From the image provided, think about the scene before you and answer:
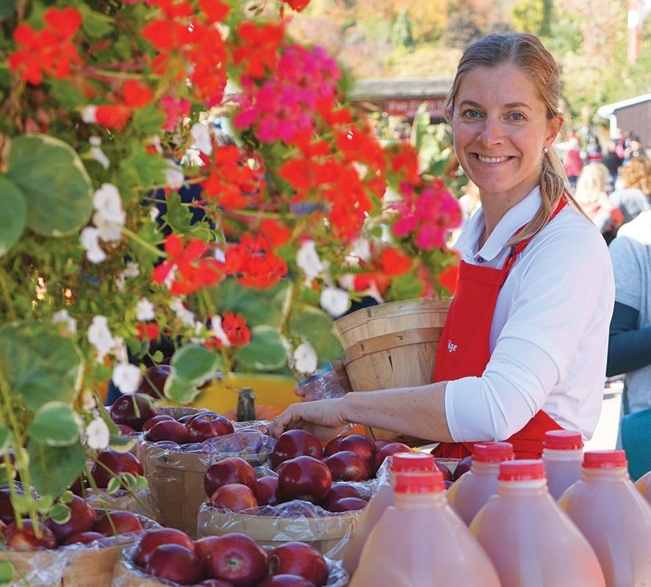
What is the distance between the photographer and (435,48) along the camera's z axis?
4669cm

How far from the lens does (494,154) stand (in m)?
2.24

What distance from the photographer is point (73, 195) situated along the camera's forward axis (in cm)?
88

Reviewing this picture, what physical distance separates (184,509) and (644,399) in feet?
5.82

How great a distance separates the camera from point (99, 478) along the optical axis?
68.8 inches

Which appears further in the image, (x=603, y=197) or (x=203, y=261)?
(x=603, y=197)

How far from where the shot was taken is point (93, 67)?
2.98 ft

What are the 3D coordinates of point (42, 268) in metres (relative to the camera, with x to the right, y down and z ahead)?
(-0.32, -0.03, 1.04)

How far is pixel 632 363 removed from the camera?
3.00 meters

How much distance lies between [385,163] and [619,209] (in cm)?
793

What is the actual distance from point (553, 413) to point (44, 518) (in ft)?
4.11

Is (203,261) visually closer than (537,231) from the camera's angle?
Yes

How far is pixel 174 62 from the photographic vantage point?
873mm

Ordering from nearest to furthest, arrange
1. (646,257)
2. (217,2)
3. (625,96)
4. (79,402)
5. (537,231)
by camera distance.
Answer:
1. (217,2)
2. (79,402)
3. (537,231)
4. (646,257)
5. (625,96)

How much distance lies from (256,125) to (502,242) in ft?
4.34

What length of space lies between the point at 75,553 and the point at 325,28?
1322 millimetres

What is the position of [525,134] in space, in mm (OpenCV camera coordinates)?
(481, -382, 2205)

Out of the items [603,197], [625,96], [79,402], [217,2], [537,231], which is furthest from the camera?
[625,96]

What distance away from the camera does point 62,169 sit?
0.88m

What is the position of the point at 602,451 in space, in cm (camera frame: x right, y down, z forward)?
(36, 21, 121)

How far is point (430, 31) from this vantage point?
49250 millimetres

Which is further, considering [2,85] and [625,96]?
[625,96]

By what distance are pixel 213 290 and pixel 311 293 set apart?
0.35 ft
